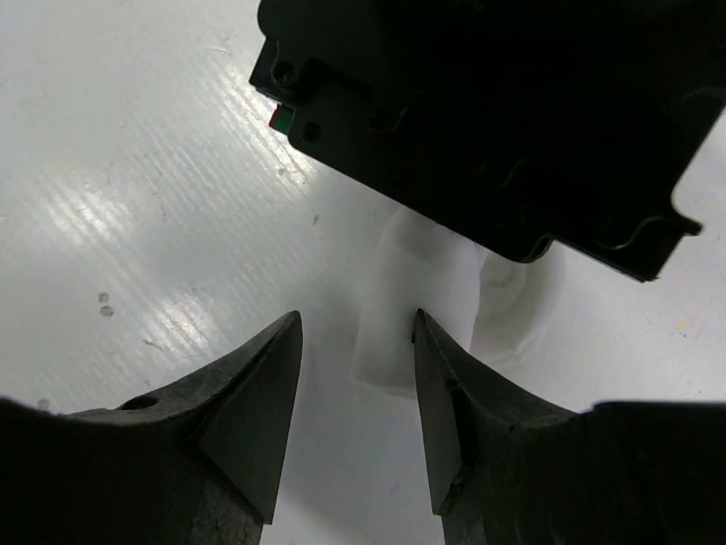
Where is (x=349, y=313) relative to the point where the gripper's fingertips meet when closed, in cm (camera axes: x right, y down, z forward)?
(-0.3, -0.1, 2.5)

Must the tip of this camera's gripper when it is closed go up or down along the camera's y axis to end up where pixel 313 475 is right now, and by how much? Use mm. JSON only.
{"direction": "down", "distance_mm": 60}

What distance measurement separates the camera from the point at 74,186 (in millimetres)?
164

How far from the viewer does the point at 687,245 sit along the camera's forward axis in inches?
7.69

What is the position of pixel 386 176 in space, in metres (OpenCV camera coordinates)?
(0.003, -0.017, 0.081)

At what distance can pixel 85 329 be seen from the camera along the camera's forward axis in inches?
6.37

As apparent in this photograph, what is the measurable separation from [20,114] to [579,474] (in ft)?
0.678

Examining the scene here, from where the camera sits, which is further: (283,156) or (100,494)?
(283,156)

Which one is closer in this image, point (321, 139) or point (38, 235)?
point (321, 139)

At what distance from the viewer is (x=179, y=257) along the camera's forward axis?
0.167 metres

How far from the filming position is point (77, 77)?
16.5cm

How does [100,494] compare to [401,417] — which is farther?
[401,417]

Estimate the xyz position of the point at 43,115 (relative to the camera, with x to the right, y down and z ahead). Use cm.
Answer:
(-12.2, -5.7, 16.3)

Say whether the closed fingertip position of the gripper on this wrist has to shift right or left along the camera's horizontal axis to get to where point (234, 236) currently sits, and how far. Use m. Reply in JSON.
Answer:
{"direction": "left", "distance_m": 0.047}

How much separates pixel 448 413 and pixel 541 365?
11.9 centimetres

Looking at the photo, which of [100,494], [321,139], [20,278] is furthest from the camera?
[20,278]

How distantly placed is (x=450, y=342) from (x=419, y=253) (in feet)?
0.168

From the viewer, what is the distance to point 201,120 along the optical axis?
0.170 meters

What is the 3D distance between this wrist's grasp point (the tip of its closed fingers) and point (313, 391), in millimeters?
40

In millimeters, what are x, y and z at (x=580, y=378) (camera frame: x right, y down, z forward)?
(87, 45, 186)

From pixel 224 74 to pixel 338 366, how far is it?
122 millimetres

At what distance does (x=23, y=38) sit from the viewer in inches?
6.44

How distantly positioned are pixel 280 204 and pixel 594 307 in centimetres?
13.7

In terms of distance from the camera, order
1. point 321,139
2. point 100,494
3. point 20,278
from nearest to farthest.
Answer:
1. point 100,494
2. point 321,139
3. point 20,278

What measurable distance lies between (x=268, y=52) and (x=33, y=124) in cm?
13.3

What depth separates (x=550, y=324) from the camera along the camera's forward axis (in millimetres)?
185

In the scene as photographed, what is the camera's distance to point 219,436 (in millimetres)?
73
